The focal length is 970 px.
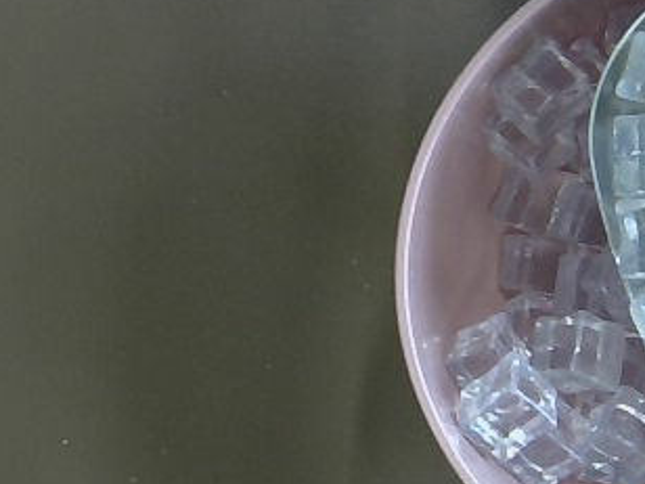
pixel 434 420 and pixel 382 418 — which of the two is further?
pixel 382 418

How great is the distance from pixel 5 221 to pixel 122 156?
5.5cm

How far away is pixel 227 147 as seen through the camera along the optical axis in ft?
1.256

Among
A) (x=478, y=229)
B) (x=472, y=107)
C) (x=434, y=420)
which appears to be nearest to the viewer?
(x=434, y=420)

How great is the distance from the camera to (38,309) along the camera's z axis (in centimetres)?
38.5

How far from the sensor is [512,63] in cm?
30.4

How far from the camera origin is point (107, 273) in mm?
384

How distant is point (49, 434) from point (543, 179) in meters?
0.216

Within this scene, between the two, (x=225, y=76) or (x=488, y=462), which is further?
(x=225, y=76)

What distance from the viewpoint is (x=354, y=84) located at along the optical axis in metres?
0.381

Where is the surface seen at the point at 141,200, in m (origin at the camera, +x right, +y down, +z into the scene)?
(-0.072, -0.017, 0.384)

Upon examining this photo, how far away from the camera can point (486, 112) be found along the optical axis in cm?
31.5

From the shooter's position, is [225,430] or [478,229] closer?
[478,229]

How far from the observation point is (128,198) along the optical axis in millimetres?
384

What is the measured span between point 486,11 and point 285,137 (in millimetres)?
91

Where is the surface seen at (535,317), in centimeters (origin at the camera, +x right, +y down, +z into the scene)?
(7.3, 2.6, 33.6)

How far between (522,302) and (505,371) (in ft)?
0.150

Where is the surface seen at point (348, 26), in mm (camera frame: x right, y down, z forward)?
(10, -84, 382)

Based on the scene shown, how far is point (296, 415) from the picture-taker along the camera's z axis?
379 millimetres

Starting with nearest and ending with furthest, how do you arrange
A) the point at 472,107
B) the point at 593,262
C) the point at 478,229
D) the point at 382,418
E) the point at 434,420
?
the point at 434,420 < the point at 472,107 < the point at 593,262 < the point at 478,229 < the point at 382,418

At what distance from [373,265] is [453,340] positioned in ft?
0.189

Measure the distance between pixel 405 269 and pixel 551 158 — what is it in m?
0.078

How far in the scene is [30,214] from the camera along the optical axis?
386mm
